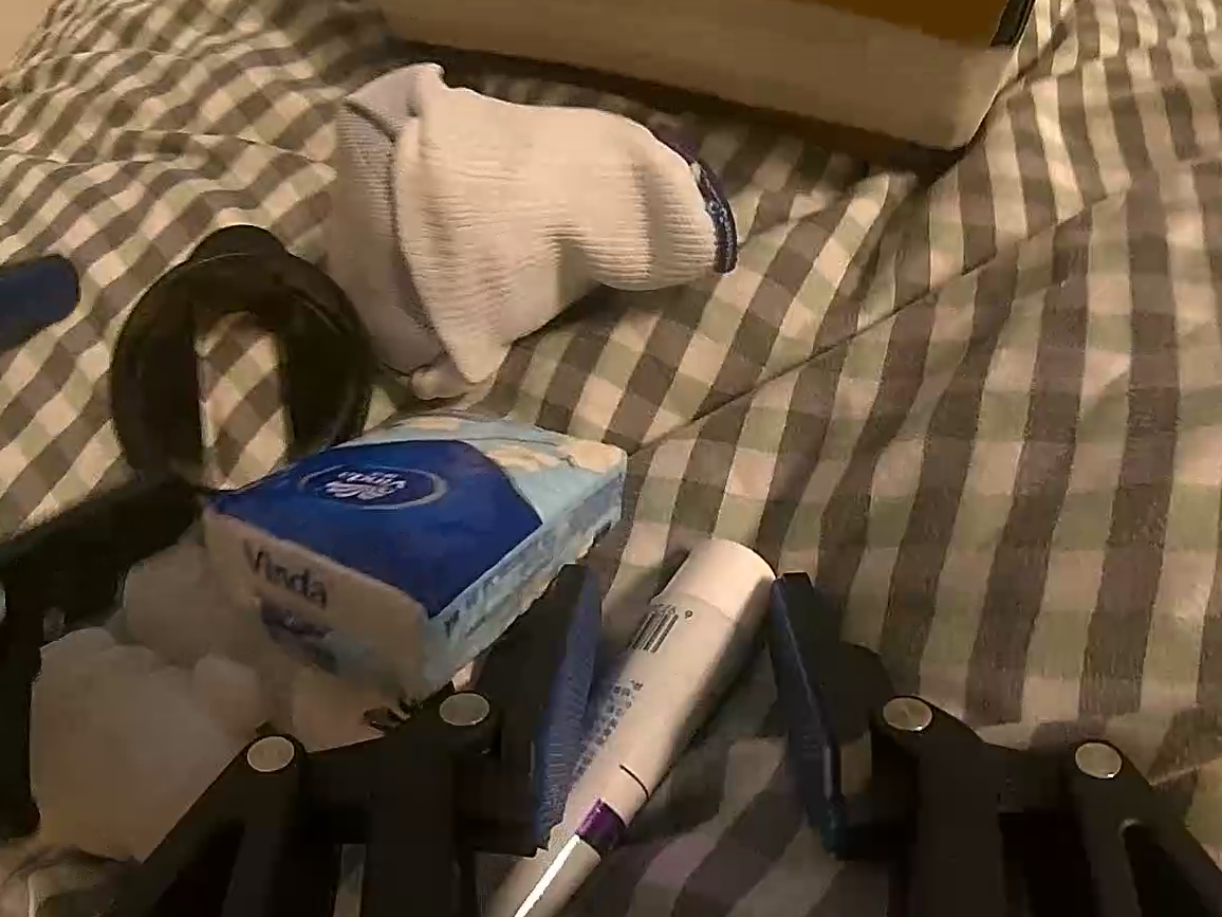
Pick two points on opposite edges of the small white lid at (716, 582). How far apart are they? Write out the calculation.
Physical size ≈ 1.2 cm
Endpoints: (710, 606), (729, 541)
Size in the image = sqrt((729 - 710)^2 + (606 - 541)^2) = 68 px
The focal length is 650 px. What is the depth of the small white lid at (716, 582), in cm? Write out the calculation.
Distance from the camera = focal length * physical size / size in the image = 650 * 1.2 / 68 = 11.5 cm
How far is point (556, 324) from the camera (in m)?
0.162
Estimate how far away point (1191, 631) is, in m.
0.065
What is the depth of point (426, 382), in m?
0.149
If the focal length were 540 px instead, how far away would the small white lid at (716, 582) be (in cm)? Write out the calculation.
Distance from the camera = focal length * physical size / size in the image = 540 * 1.2 / 68 = 9.5 cm
